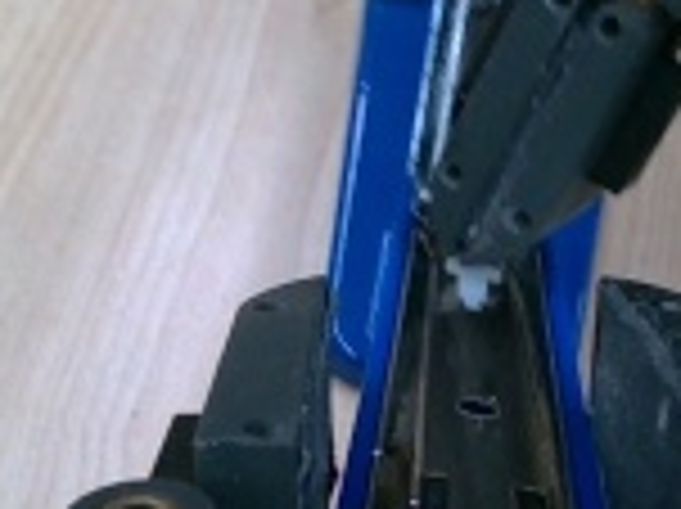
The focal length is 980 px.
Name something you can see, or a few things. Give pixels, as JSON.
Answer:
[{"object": "shiny metal staple channel", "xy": [489, 452]}]

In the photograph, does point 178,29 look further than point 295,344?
Yes

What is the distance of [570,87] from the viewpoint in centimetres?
12.0

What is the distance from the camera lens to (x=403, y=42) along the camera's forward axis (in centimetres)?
20.7

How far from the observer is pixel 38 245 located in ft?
0.664

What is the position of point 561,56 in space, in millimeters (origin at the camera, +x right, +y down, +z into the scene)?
(27, -24, 121)

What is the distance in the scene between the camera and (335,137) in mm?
212

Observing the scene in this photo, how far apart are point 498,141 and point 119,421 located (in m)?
0.098

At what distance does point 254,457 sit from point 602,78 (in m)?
0.073

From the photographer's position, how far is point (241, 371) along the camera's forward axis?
0.079 m

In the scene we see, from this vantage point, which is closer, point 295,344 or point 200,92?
point 295,344

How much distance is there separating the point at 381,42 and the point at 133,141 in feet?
0.185

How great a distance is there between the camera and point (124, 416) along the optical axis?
185 mm

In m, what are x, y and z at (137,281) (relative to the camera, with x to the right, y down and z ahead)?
(-0.041, 0.006, 0.198)

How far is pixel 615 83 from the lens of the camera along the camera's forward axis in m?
0.120

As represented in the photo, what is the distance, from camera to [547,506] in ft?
0.251

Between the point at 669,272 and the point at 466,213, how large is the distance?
87 mm
